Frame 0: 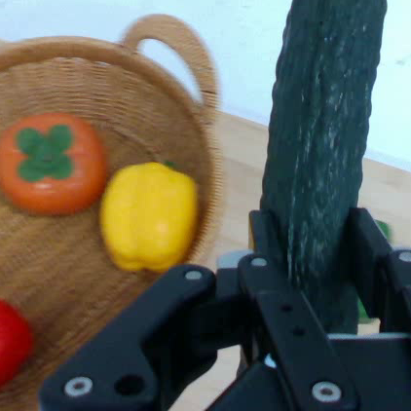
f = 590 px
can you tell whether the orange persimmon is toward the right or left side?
Left.
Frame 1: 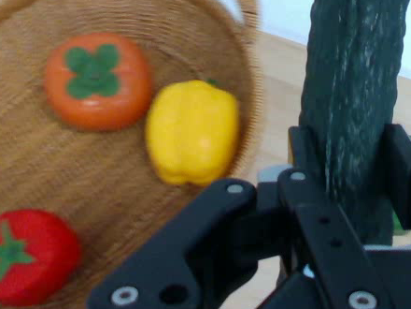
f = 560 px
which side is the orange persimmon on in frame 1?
Left.
